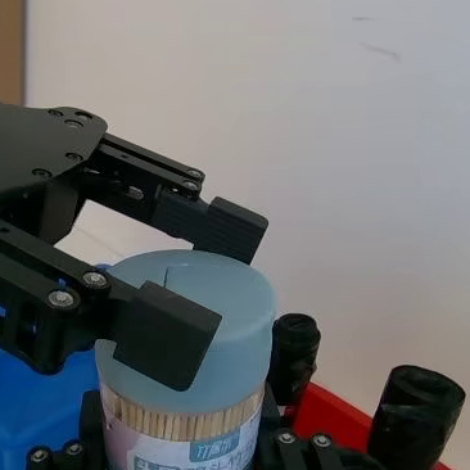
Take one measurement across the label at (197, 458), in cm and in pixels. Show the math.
Physical size ≈ 3.8 cm
Edge pixels: (110, 462), (252, 457)
Size in pixels = √((252 − 110)² + (462 − 457)²) = 142 px
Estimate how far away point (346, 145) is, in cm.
48.3
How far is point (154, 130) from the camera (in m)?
0.661
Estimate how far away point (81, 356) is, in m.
0.555
